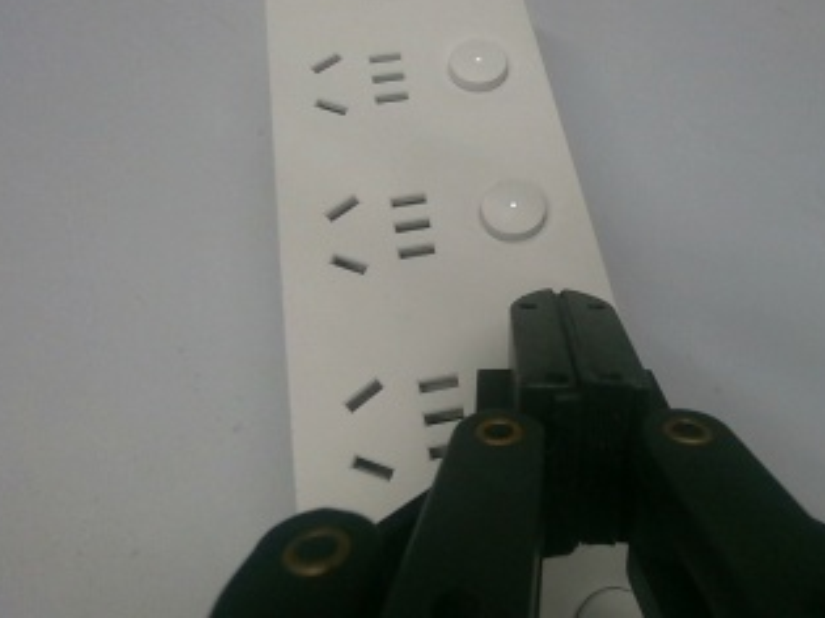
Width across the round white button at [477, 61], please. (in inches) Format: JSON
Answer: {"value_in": 0.5}
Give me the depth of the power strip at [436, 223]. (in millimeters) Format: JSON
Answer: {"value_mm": 121}
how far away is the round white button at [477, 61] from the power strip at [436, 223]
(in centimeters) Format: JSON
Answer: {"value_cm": 4.5}
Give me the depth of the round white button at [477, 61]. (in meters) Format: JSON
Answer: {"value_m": 0.137}
